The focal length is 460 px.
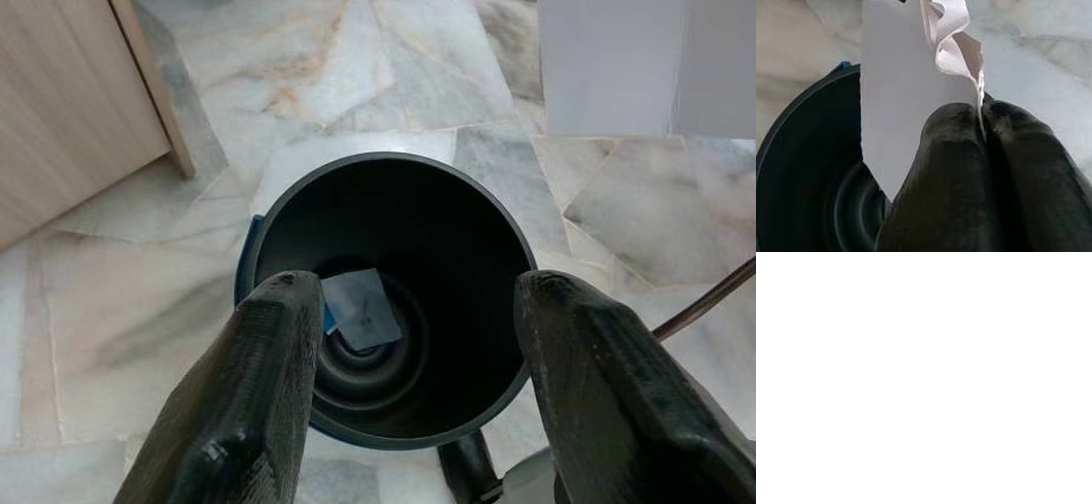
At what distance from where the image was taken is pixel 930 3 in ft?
0.373

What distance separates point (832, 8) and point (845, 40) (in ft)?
0.218

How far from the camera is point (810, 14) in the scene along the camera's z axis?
816 millimetres

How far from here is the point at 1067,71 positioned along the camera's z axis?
0.790 m

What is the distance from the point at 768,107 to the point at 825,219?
23.6cm

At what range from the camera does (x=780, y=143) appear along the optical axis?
492 millimetres

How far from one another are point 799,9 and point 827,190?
346 mm

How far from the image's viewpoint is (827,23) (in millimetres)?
812

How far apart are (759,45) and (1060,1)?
1.776ft

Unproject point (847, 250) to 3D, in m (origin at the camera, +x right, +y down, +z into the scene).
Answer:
(-0.113, 0.182, 0.699)

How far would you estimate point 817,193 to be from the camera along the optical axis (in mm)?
641

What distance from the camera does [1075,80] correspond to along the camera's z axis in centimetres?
78.7

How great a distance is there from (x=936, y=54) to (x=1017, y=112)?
3.1cm

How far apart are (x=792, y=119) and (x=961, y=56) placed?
1.358 ft

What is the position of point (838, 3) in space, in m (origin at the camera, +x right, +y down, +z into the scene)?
(-0.155, -0.222, 0.819)

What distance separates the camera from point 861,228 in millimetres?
722

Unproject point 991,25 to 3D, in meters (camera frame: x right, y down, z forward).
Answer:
(0.117, -0.176, 0.807)

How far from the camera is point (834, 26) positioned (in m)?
0.810

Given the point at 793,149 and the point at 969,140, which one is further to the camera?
the point at 793,149
